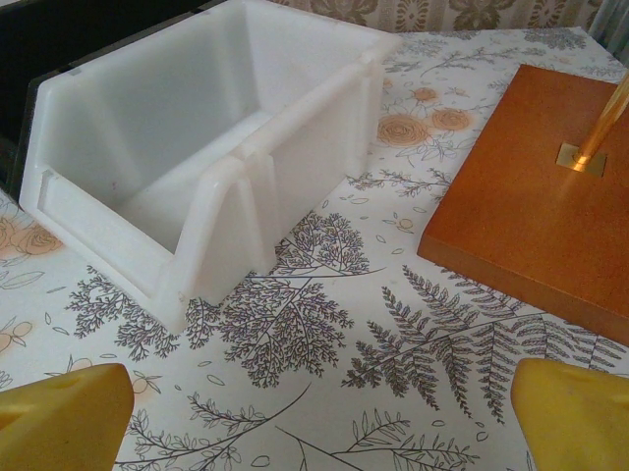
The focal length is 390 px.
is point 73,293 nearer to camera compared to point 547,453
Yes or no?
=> no
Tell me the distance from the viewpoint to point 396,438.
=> approx. 0.151 m
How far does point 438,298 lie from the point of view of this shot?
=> approx. 0.191 m
